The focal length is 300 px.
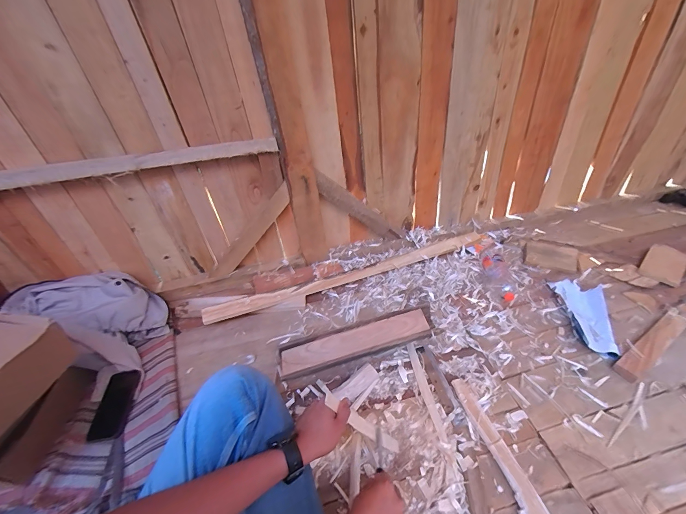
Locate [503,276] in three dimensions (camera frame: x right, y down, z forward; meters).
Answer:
(0.509, 0.062, 0.965)

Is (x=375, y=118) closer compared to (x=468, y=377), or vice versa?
(x=468, y=377)

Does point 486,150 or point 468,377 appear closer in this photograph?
point 468,377

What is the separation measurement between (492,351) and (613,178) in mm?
1033

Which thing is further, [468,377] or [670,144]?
[670,144]

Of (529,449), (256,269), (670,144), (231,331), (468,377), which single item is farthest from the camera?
(670,144)

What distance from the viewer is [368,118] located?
87.5cm

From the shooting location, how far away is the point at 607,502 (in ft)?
1.79

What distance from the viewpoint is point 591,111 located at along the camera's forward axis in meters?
1.05

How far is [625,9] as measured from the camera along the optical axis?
2.880 feet

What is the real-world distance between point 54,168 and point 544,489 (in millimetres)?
1259

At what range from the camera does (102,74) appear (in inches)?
26.68

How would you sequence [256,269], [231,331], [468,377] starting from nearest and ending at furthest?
[468,377] → [231,331] → [256,269]

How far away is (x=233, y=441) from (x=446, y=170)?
971 mm

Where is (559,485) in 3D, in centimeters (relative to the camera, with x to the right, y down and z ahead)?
(40.8, 43.2, 57.4)

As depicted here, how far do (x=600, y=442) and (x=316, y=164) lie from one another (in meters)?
0.92

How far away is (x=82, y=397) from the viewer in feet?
2.45

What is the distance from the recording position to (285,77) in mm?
731

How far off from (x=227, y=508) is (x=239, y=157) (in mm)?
737

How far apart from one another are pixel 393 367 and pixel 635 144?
51.30 inches

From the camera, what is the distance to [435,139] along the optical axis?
95.5 centimetres

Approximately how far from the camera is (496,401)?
2.269 feet

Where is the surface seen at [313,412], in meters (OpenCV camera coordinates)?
(-0.048, 0.252, 0.493)
